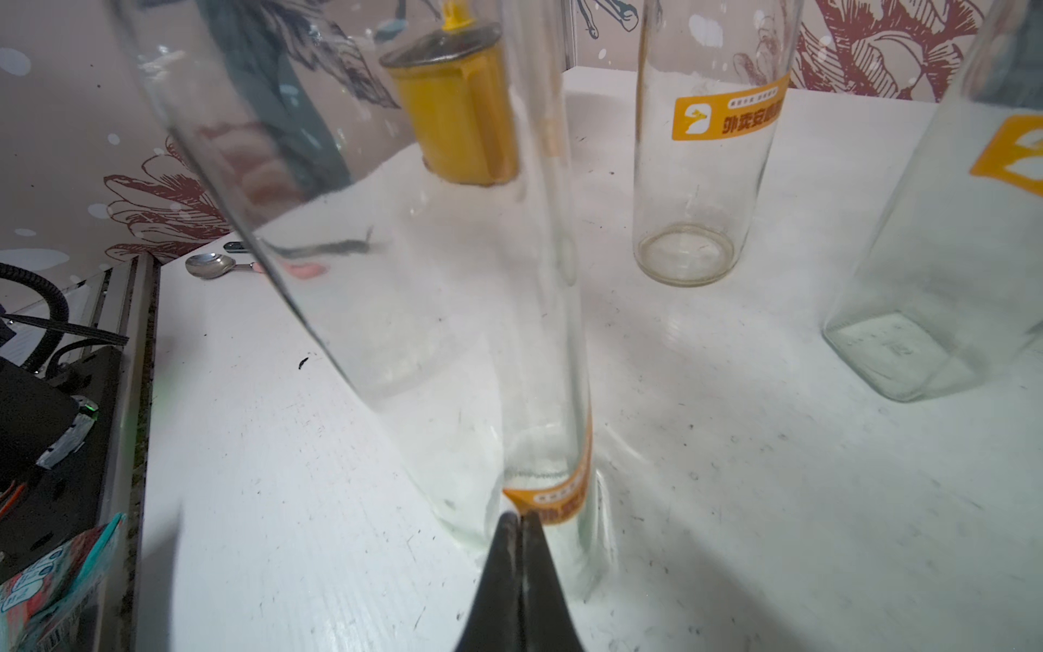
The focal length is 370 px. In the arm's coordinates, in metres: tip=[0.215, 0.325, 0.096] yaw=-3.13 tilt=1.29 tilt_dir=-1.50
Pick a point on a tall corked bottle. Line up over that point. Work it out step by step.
Tall corked bottle: at (943, 340)
Going straight down, the gripper lands at: (558, 611)
Error right in the picture ~ 0.210 m
Error up in the picture ~ 0.101 m
Picture right, in the arm's axes = (cos(yaw), sin(yaw)) = (cos(-3.13), sin(-3.13)) = (-1.000, -0.012)
Picture up, in the arm's axes = (-sin(yaw), cos(yaw)) = (0.012, -1.000)
Move = error right * picture right + error up * picture up = 0.210 * (-1.000, -0.012) + 0.101 * (0.012, -1.000) = (-0.209, -0.104) m
Goal = tip + move = (0.215, 0.325) + (-0.209, -0.104) = (0.006, 0.221) m
Length of the move = sqrt((-0.209)**2 + (-0.104)**2) = 0.233 m
Lined up before moving (within 0.02 m)? 0.233 >= 0.02, so no
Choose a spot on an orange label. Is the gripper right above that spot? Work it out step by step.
Orange label: at (733, 114)
Going straight down, the gripper lands at: (558, 611)
Error right in the picture ~ 0.110 m
Error up in the picture ~ 0.160 m
Picture right, in the arm's axes = (cos(yaw), sin(yaw)) = (cos(-3.13), sin(-3.13)) = (-1.000, -0.012)
Picture up, in the arm's axes = (-sin(yaw), cos(yaw)) = (0.012, -1.000)
Move = error right * picture right + error up * picture up = 0.110 * (-1.000, -0.012) + 0.160 * (0.012, -1.000) = (-0.108, -0.161) m
Goal = tip + move = (0.215, 0.325) + (-0.108, -0.161) = (0.107, 0.164) m
Length of the move = sqrt((-0.108)**2 + (-0.161)**2) = 0.194 m
Lined up (within 0.02 m)? 0.194 >= 0.02, so no
